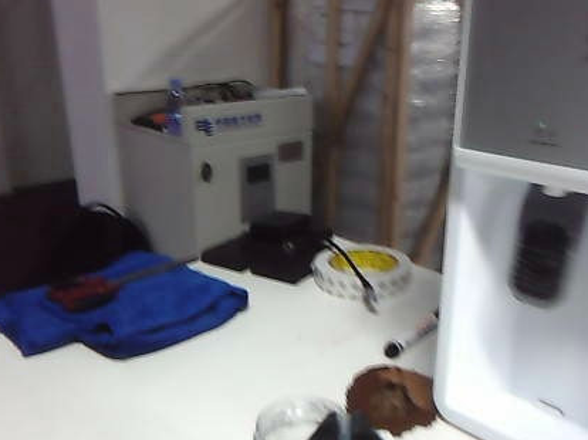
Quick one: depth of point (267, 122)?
2163 mm
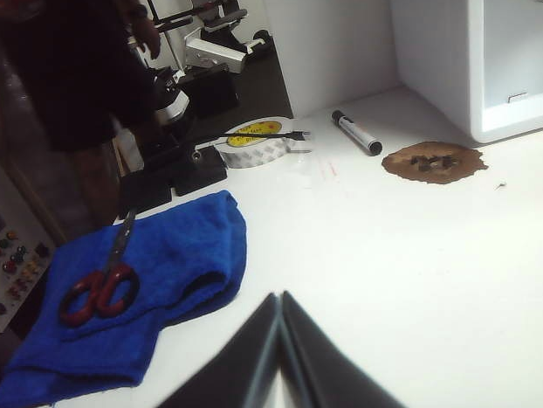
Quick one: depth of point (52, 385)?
310 mm
